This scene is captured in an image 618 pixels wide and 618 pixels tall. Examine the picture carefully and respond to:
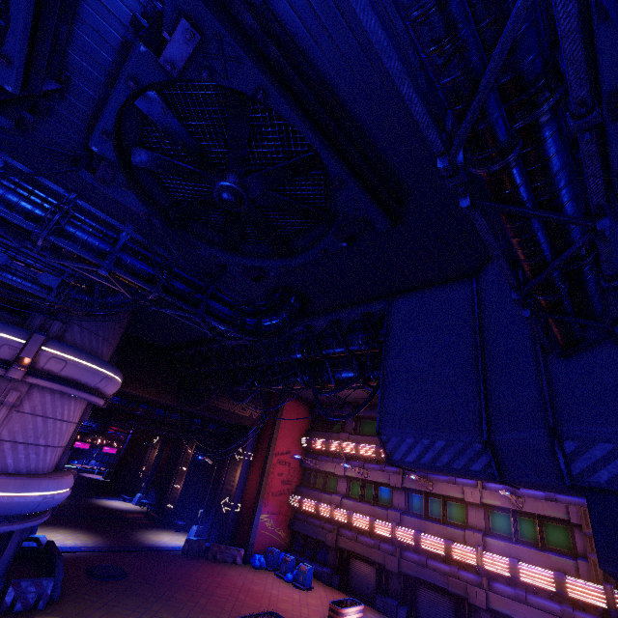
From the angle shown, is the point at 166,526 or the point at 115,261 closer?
the point at 115,261

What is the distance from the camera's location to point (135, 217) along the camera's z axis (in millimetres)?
9711

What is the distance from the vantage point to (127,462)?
144 ft

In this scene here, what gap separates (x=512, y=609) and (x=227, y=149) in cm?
2348

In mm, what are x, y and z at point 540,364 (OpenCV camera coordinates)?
(4306, 1034, 5754)

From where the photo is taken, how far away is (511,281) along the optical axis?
13.8ft

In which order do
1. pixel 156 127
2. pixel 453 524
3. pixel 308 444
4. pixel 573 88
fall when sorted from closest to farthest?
1. pixel 573 88
2. pixel 156 127
3. pixel 453 524
4. pixel 308 444

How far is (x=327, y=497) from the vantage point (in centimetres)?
2483

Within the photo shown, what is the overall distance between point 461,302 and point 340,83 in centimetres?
654

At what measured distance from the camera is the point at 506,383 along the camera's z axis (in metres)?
6.73

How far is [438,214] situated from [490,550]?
19.4 m

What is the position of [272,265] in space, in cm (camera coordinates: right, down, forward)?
(-100, -121, 852)

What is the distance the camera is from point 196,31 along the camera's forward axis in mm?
4004

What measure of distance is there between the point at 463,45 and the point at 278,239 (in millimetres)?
5875

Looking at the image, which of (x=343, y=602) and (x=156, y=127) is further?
(x=343, y=602)

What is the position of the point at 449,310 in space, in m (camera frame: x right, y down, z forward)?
(4.17, 0.04, 9.17)

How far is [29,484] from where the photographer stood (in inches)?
433

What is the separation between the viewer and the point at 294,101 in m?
4.69

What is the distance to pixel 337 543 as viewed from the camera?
22656 millimetres

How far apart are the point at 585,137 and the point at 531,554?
21.3 m

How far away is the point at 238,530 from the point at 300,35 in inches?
1175

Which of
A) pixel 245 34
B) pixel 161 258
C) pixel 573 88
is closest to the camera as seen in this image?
pixel 573 88

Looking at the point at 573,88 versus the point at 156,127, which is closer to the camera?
the point at 573,88
